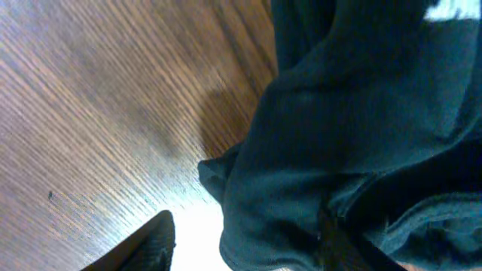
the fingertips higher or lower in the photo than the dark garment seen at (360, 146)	lower
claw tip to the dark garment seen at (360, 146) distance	2.1 inches
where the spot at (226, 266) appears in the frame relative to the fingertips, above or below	below
